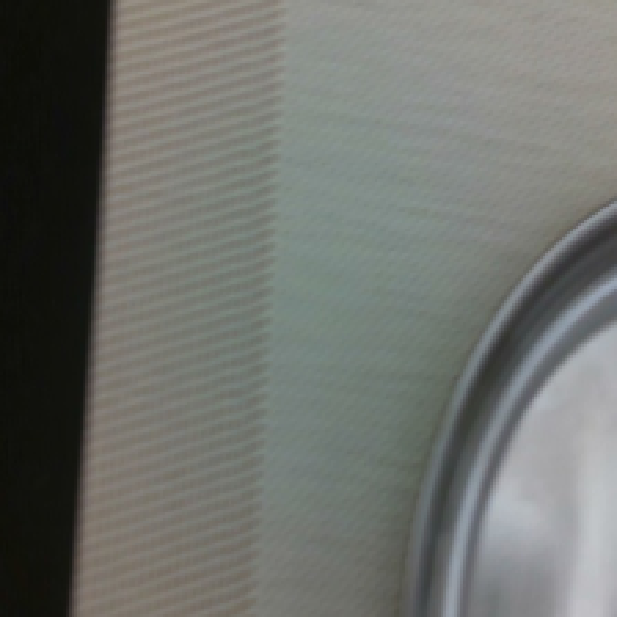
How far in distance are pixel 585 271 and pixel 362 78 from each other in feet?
0.212

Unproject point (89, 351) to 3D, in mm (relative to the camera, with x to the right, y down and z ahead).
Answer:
(-56, 7, 168)

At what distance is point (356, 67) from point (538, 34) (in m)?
0.049

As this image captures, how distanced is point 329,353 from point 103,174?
6.4 centimetres

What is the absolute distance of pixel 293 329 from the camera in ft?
0.560

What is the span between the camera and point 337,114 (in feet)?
0.577

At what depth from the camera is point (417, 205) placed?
0.175m

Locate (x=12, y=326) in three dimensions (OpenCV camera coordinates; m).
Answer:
(-0.074, 0.003, 0.166)

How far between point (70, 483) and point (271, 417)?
49mm

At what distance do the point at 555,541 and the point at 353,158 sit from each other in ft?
0.266

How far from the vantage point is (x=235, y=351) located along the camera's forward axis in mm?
169

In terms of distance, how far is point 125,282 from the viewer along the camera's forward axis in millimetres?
169

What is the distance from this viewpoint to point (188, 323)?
0.169 metres

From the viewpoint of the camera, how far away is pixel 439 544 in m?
0.161

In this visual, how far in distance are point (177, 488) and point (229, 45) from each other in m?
0.076

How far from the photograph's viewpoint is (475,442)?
0.164 meters

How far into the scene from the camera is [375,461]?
0.169 metres

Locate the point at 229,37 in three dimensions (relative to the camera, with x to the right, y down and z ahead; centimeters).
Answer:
(-2.3, -4.7, 17.6)
